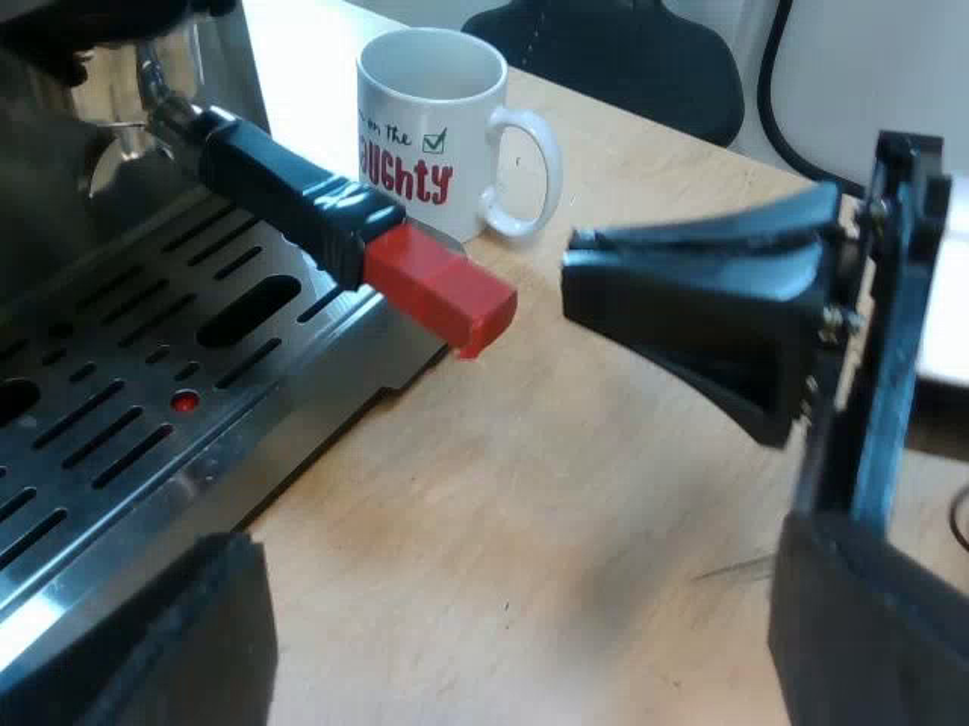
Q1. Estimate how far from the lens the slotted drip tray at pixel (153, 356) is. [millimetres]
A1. 378 mm

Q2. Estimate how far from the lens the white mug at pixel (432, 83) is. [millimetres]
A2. 534 mm

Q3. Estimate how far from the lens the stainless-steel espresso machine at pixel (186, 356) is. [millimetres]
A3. 377 mm

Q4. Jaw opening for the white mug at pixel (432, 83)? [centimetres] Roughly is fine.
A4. 11 cm

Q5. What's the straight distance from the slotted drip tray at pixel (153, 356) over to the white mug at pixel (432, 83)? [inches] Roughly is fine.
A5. 10 in

